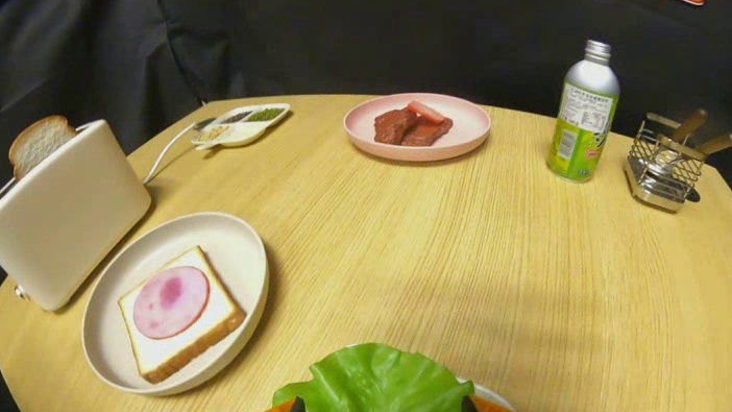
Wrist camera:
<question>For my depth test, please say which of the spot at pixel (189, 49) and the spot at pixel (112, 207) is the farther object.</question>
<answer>The spot at pixel (189, 49)</answer>
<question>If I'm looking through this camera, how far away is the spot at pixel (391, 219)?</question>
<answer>31.8 centimeters</answer>
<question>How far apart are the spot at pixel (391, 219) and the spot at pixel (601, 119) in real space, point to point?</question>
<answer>24.4 centimeters</answer>
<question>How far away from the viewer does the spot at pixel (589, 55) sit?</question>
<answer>24.6 centimeters</answer>
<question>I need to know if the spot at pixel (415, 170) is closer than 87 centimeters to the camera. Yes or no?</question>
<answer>Yes</answer>
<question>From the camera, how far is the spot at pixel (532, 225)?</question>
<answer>28.8 centimeters</answer>
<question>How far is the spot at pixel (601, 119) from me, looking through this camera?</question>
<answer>27.2 centimeters</answer>
